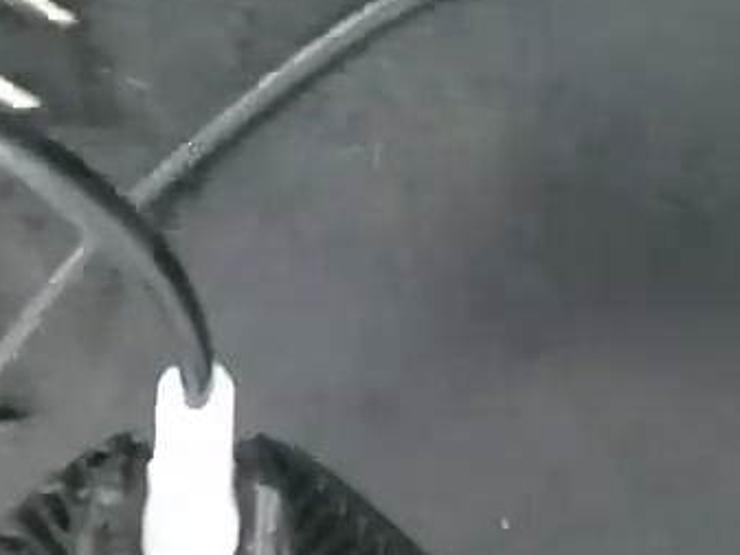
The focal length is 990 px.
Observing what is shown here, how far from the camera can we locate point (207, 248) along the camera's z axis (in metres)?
0.148

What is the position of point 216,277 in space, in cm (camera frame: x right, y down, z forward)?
(-2.3, 0.0, 15.1)

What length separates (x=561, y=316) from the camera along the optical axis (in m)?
0.150

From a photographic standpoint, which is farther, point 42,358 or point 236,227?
point 42,358

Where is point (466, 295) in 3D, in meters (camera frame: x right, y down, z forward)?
(0.014, 0.003, 0.149)

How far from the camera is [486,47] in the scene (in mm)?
124

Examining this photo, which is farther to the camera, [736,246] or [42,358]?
[42,358]

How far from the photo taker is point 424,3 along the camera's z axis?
0.121m

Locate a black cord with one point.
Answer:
[108, 222]

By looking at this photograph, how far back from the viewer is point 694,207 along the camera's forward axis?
136 mm

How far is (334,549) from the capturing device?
0.355ft

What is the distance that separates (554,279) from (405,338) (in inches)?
0.96

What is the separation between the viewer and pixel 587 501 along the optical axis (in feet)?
0.573

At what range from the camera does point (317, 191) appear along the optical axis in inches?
5.50

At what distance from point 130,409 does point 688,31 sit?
0.346 feet

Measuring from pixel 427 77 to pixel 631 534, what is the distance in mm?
95

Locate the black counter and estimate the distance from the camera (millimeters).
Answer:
(611, 266), 143 millimeters

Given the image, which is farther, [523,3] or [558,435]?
[558,435]

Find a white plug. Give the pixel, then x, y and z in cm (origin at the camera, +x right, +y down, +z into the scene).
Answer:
(189,553), at (-2.2, 3.4, 11.9)

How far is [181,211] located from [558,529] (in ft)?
0.294
